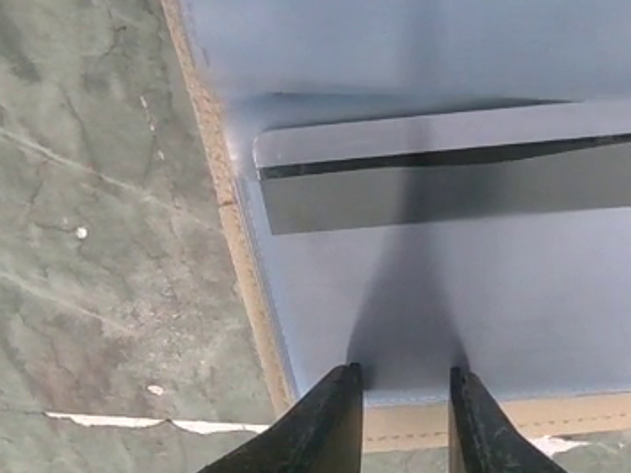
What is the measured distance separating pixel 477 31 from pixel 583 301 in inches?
2.05

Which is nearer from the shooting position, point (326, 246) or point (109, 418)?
point (326, 246)

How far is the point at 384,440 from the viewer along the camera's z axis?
6.38 inches

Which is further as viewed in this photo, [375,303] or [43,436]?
[43,436]

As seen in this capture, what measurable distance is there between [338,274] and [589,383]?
53 mm

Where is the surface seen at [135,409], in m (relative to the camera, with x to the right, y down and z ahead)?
(-0.038, 0.038, 0.171)

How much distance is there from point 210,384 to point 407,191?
6.3 cm

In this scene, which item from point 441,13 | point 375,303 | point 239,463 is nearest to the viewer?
point 239,463

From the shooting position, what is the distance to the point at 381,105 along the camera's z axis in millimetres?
131

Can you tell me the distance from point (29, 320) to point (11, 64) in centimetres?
5.1

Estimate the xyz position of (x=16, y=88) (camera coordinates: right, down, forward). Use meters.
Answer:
(-0.052, -0.026, 0.149)

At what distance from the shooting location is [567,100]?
12.4 centimetres

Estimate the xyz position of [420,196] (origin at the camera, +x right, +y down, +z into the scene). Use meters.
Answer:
(0.019, -0.007, 0.134)

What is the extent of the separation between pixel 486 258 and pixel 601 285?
22mm

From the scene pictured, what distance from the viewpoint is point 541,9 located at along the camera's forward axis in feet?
0.391

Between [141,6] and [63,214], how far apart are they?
4.3cm

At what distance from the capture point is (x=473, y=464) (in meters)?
0.091

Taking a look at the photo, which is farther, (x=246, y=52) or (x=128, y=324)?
(x=128, y=324)

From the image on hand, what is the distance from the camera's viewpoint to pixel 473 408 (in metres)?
0.113

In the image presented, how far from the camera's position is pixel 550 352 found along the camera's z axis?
14.1 cm

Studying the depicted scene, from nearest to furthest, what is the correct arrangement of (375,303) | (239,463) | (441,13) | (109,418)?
(239,463) → (441,13) → (375,303) → (109,418)

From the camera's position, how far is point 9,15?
14.4 cm

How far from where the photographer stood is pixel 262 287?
15.3 centimetres
